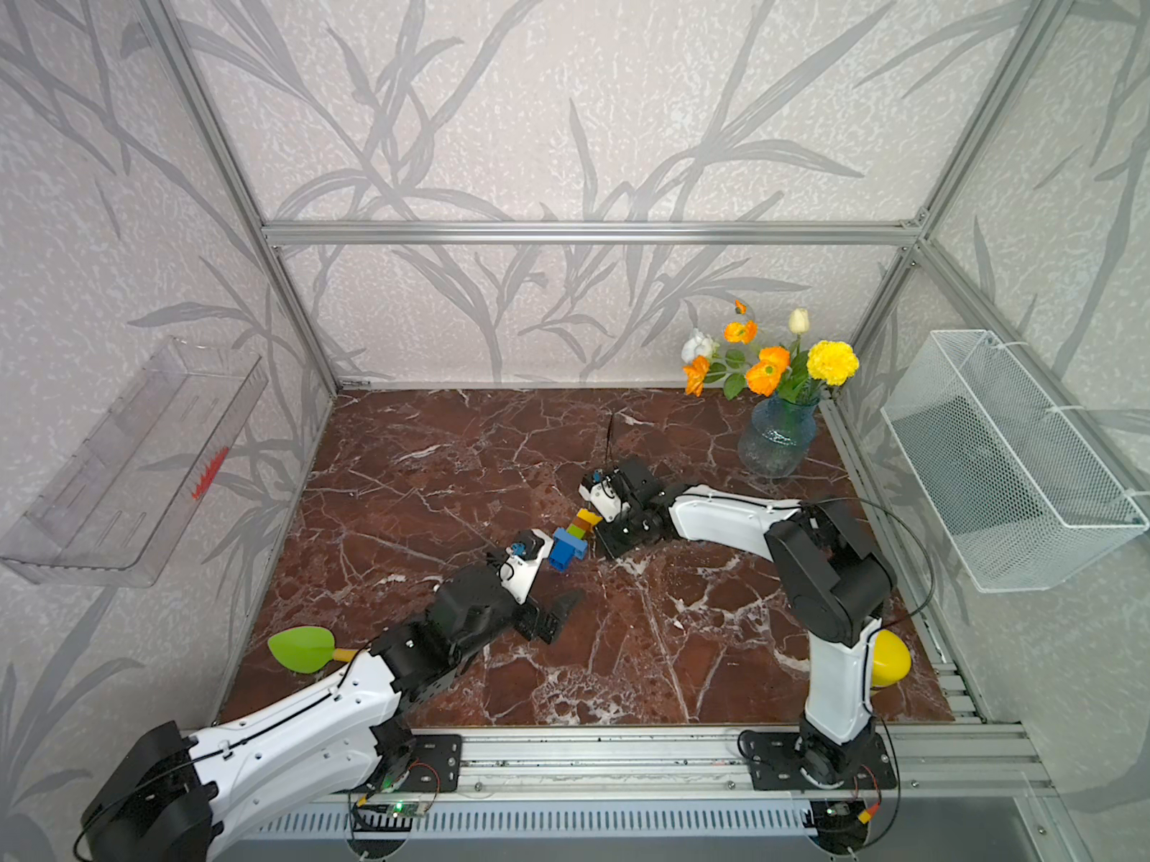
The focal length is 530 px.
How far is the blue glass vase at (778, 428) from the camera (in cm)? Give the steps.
Physical span ≈ 12.5 cm
Edges: (746, 415), (810, 442)
Span in pixels = √((810 - 746)² + (442 - 415)²) = 69 px
Distance from the camera = focal length × physical span / span in pixels = 530 × 12.5 / 69 = 96.0 cm
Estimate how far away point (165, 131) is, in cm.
75.9
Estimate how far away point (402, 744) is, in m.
0.649
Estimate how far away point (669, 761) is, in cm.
76.4
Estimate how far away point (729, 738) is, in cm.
78.5
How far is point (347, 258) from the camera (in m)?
1.022
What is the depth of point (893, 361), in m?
1.083
